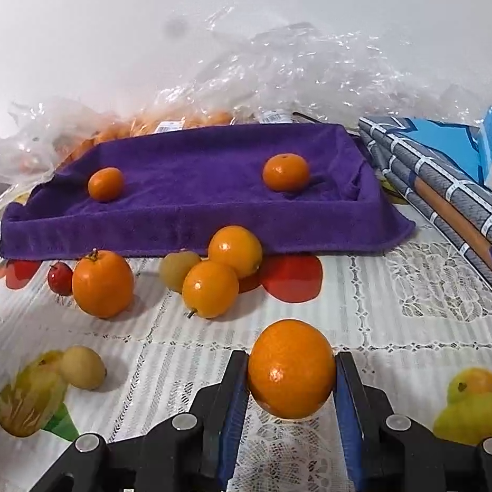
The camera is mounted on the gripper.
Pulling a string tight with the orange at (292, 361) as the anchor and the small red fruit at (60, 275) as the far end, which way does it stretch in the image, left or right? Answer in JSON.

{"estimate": "left"}

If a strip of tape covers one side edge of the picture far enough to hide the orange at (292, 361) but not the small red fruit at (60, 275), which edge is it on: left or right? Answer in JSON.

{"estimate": "right"}

